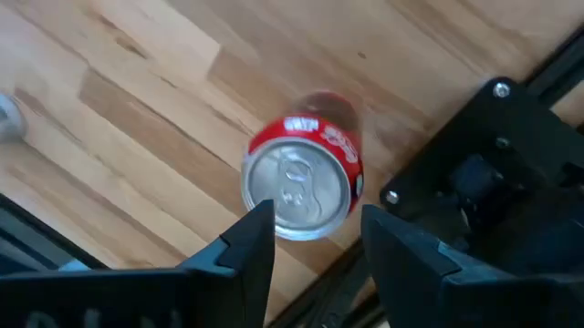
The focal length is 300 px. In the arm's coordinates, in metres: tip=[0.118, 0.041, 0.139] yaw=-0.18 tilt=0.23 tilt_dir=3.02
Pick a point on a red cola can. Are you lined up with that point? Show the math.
Red cola can: pixel (301, 178)
Where the gripper would land: (336, 180)
Error right in the image: about -0.016 m
Error up in the image: about 0.000 m
Image right, in the arm's axes = (cos(yaw), sin(yaw)) = (cos(-0.18), sin(-0.18)) = (0.984, -0.179)
Image up, in the arm's axes = (-sin(yaw), cos(yaw)) = (0.179, 0.984)
Move = error right * image right + error up * image up = -0.016 * (0.984, -0.179) + 0.000 * (0.179, 0.984) = (-0.016, 0.003) m
New position = tip + move = (0.118, 0.041) + (-0.016, 0.003) = (0.102, 0.044) m
Length of the move = sqrt((-0.016)^2 + 0.003^2) = 0.016 m
Lined up (within 0.02 m)? 0.016 < 0.02, so yes
